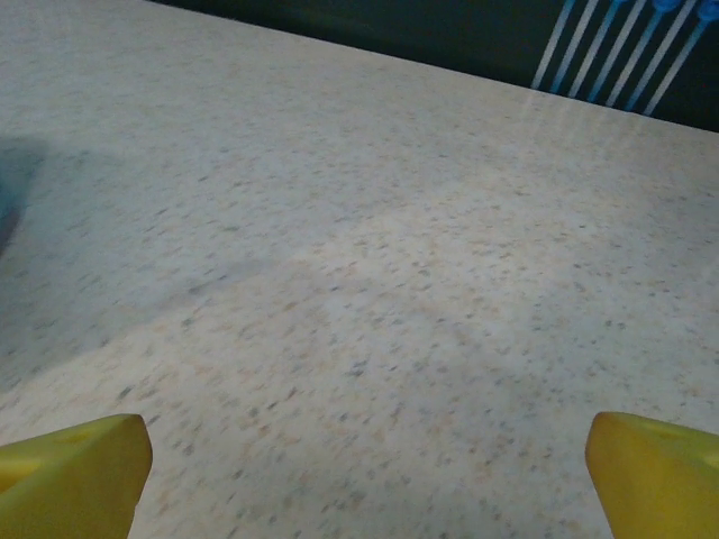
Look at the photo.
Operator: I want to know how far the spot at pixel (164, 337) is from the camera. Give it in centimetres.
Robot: 17.8
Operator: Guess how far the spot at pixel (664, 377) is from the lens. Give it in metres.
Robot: 0.198
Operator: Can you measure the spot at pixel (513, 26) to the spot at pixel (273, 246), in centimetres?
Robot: 33.4
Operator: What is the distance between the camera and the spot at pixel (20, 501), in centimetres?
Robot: 6.2
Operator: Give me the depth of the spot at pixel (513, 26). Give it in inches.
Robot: 15.8
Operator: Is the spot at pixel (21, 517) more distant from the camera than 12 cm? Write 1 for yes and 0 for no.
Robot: 0
